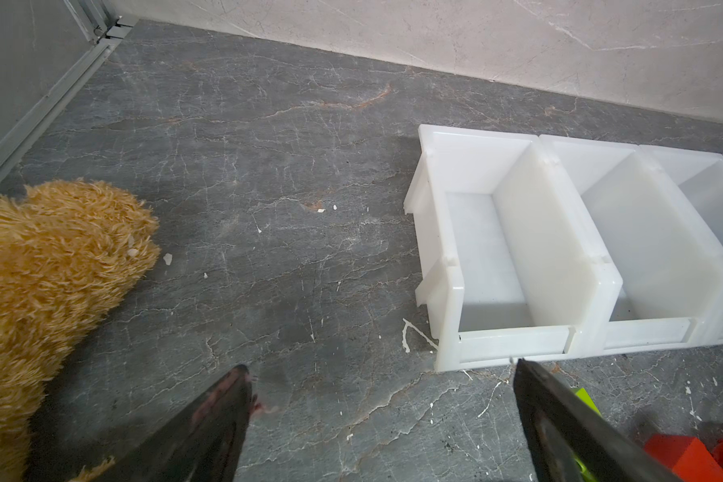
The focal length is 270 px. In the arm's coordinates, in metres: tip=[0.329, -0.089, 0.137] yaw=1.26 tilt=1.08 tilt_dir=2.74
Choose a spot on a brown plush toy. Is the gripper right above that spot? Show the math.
Brown plush toy: at (79, 251)
Where the gripper would land: (357, 408)
Offset right in the picture ≈ -0.156 m
Offset up in the picture ≈ 0.060 m
Picture right, in the arm's axes = (cos(yaw), sin(yaw)) = (cos(1.26), sin(1.26)) = (0.306, 0.952)
Picture up, in the arm's axes = (-sin(yaw), cos(yaw)) = (-0.952, 0.306)
Move = offset right × picture right + offset up × picture up = -0.156 × (0.306, 0.952) + 0.060 × (-0.952, 0.306) = (-0.105, -0.130) m
New position = tip + move = (0.329, -0.089) + (-0.105, -0.130) = (0.224, -0.219) m
Distance to move = √((-0.105)² + (-0.130)²) = 0.167 m
Lined up (within 0.02 m)? 0.167 ≥ 0.02, so no
